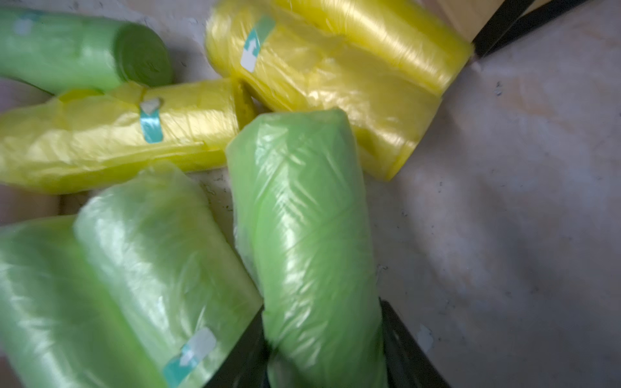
What's the depth of the teal sticker located at [150, 125] in this frame, in centimetres? No need to be exact. Leave out the unit.
11
Taking depth into account, what's the distance between the teal sticker located at [150, 125] and the green roll located at [134, 268], in centimetres? No need to be exact. Leave out the unit.
7
Find which of the teal-and-white sticker located at [191, 352] and the white arrow located at [252, 47] lies farther from the camera.
white arrow
How far apart, point to point, are the yellow roll located at [101, 141] and point [126, 193], in centimetres? No need to be exact. Leave out the unit.
3
Which one is closer up, point [234, 289] or point [518, 131]?
point [234, 289]
Looking at this photo, would you say point [183, 53] is nearer to the camera than the green roll located at [134, 268]? True or false?
false
